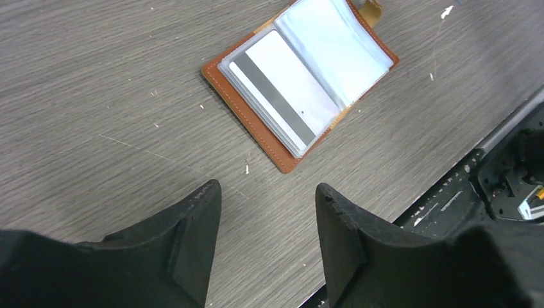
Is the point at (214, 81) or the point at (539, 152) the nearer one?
The point at (214, 81) is closest.

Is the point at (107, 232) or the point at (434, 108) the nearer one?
The point at (107, 232) is closest.

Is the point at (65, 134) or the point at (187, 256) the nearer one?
The point at (187, 256) is closest.

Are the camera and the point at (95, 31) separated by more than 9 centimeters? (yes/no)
yes

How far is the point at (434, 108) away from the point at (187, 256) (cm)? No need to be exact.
It comes to 30 centimeters.

